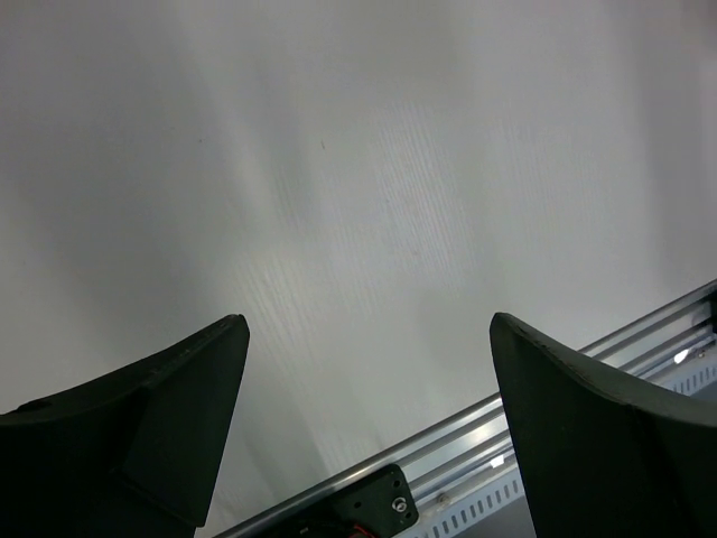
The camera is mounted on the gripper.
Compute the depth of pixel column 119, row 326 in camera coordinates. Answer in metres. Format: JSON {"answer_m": 0.31}
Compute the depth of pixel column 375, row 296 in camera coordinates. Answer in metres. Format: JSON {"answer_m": 0.36}
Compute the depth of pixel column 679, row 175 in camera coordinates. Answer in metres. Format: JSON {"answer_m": 0.45}
